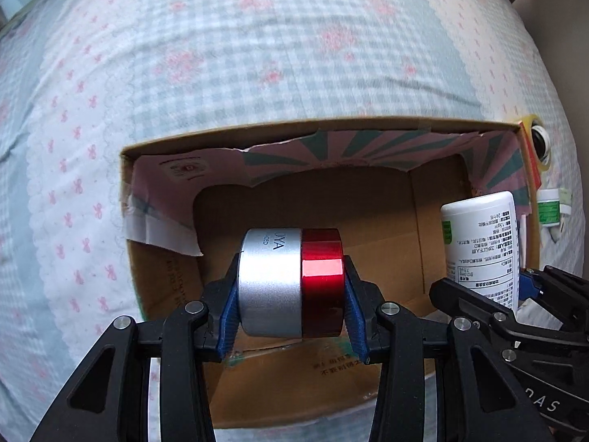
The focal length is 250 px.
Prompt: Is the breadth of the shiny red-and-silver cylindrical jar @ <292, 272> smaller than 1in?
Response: no

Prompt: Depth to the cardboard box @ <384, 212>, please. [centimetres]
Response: 22.2cm

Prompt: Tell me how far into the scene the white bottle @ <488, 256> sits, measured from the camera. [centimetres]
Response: 11.5cm

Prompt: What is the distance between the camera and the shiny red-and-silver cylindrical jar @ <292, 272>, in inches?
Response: 3.7in

